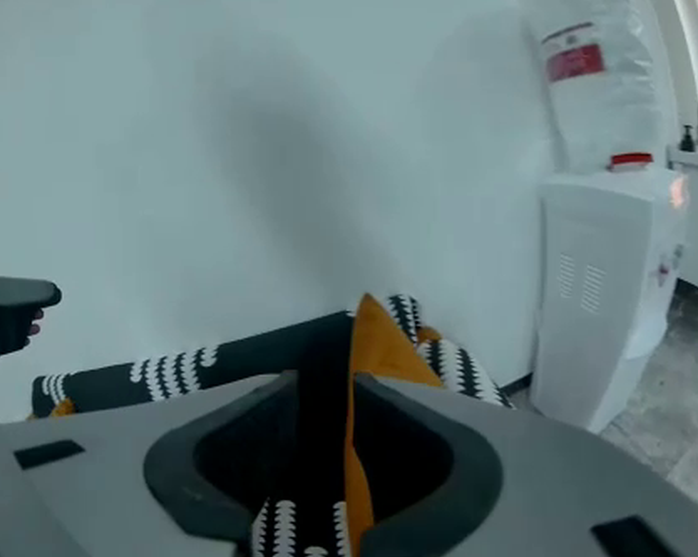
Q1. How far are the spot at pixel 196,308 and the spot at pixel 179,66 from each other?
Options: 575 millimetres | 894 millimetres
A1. 575 millimetres

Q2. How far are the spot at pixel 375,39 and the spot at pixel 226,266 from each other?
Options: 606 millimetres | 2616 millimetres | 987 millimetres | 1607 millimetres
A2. 606 millimetres

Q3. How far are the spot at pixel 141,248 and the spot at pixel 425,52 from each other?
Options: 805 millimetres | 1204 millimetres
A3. 805 millimetres

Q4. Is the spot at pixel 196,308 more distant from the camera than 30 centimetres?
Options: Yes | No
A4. Yes

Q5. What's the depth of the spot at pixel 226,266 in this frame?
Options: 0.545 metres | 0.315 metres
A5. 0.545 metres

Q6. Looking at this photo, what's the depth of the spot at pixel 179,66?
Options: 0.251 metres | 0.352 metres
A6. 0.352 metres

